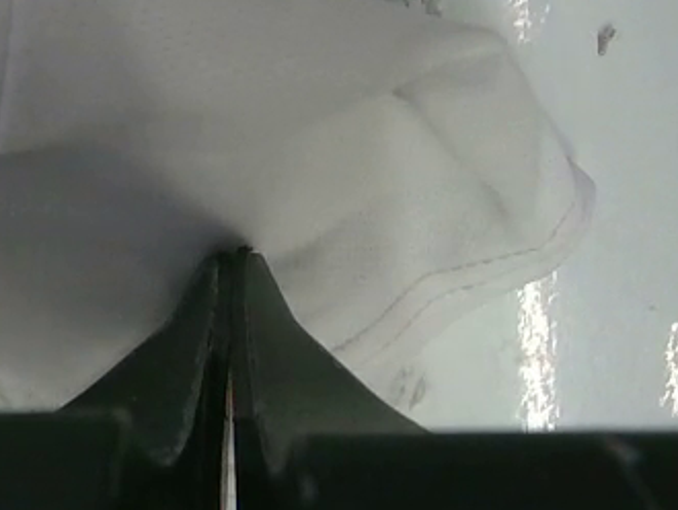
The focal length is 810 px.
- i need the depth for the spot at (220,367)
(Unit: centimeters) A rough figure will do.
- about 10 centimeters
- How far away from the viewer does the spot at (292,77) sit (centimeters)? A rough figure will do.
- about 13 centimeters
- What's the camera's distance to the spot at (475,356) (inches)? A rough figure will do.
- about 7 inches
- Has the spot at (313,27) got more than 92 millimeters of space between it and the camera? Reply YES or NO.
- YES
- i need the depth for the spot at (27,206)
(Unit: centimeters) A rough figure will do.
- about 13 centimeters
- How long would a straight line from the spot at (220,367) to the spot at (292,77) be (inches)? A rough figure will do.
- about 2 inches
